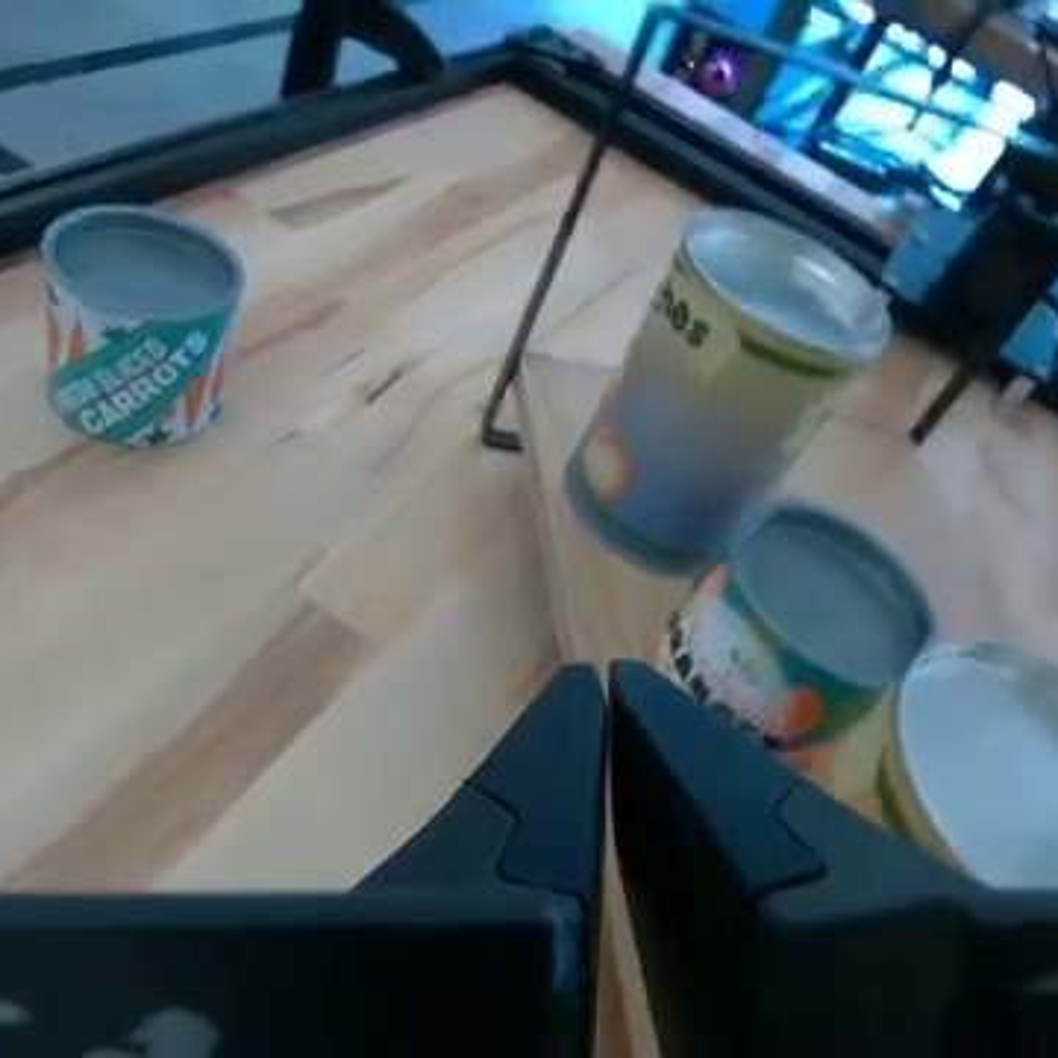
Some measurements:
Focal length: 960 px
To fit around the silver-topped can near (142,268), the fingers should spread 58 millimetres.
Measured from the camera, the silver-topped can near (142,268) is 328 millimetres away.
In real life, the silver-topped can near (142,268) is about 84 millimetres long.
